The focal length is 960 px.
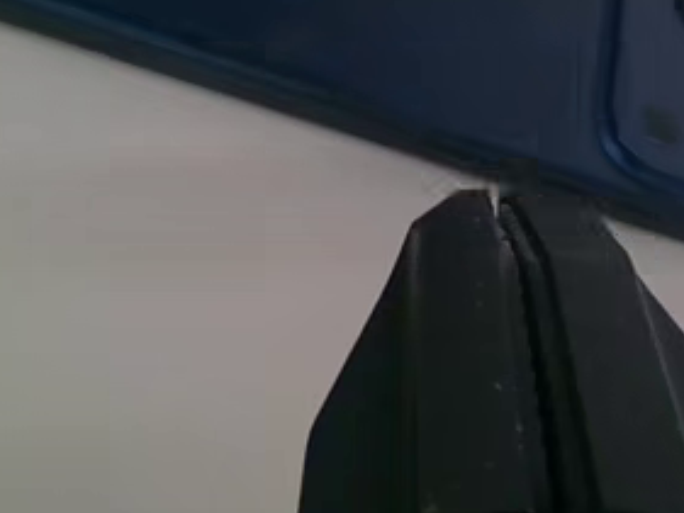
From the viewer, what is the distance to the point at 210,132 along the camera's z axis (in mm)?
159

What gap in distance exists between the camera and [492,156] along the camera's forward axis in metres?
0.16

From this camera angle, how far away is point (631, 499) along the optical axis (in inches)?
2.27

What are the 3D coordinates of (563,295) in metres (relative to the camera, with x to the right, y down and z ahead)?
(0.016, 0.003, 0.071)

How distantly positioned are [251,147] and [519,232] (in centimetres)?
8.5

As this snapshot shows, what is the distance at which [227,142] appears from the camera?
0.523 feet

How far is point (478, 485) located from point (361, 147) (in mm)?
111

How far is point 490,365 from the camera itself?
67 millimetres

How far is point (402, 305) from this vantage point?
0.248 feet

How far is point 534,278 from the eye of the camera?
0.07 meters

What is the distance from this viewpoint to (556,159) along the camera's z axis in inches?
6.31

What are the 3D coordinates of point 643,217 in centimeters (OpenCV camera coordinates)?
(5.3, -0.7, 16.6)

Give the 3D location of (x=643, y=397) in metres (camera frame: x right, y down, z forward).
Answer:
(0.020, 0.009, 0.064)

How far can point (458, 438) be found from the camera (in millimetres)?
62
